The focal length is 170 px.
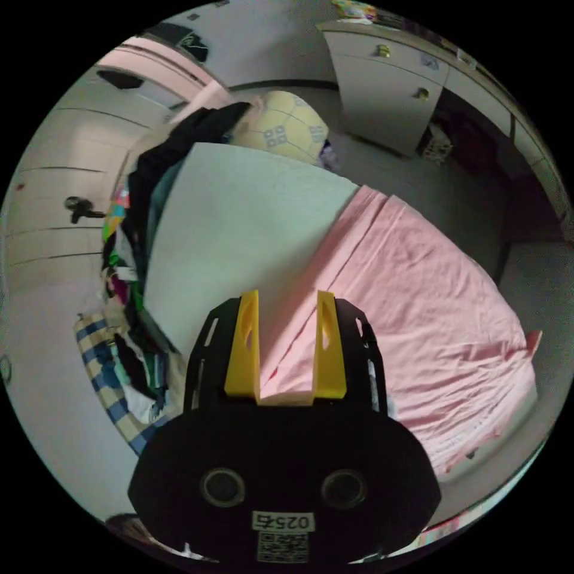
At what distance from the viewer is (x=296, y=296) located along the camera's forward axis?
1.034 ft

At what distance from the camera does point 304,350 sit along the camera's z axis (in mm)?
328

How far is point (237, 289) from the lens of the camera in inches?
14.50

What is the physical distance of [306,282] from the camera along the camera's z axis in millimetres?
305
